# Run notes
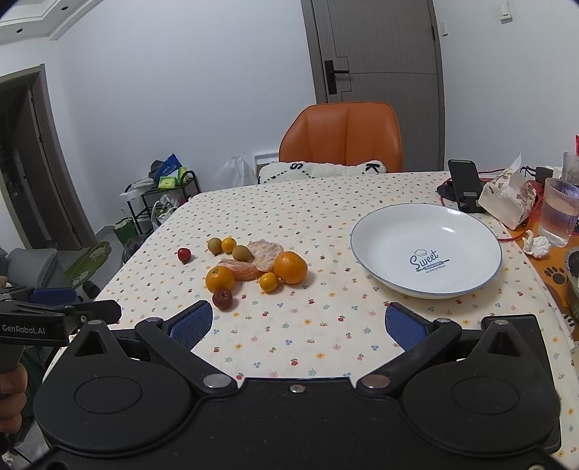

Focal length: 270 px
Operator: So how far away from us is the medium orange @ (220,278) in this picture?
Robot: The image puts the medium orange @ (220,278) at a depth of 0.331 metres.
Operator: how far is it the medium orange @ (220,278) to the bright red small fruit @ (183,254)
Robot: A straight line from the medium orange @ (220,278) to the bright red small fruit @ (183,254) would be 0.128 metres long.
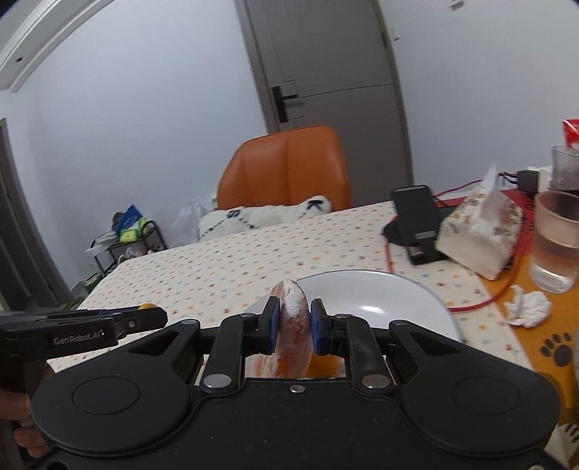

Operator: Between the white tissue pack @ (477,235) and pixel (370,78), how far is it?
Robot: Measured in 3D, the distance from pixel (370,78) to the white tissue pack @ (477,235) is 1.540 metres.
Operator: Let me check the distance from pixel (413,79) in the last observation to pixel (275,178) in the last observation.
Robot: From pixel (413,79) in the last observation to pixel (275,178) in the last observation it is 1.040 metres.
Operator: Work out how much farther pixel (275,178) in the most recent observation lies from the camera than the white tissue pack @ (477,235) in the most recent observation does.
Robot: The depth of pixel (275,178) in the most recent observation exceeds that of the white tissue pack @ (477,235) in the most recent observation by 0.604 metres.
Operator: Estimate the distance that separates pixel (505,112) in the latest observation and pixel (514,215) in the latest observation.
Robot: Pixel (505,112) in the latest observation and pixel (514,215) in the latest observation are 0.617 metres apart.
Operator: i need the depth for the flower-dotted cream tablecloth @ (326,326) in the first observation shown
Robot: In camera coordinates, the flower-dotted cream tablecloth @ (326,326) in the first observation shown has a depth of 0.280 metres.
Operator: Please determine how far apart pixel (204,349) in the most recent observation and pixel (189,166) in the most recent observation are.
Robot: Measured in 3D, the distance from pixel (204,349) in the most recent observation to pixel (189,166) in the most recent observation is 1.819 metres.
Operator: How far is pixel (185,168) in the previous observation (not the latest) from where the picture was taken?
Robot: The z-distance from the camera to pixel (185,168) in the previous observation (not the latest) is 1.867 metres.
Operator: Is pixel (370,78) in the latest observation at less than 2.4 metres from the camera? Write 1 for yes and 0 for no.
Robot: 1
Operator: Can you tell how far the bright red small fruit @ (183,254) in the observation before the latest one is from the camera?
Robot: Measured from the camera, the bright red small fruit @ (183,254) in the observation before the latest one is 0.419 metres away.
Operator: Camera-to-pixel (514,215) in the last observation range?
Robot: By my estimate, pixel (514,215) in the last observation is 0.292 metres from the camera.
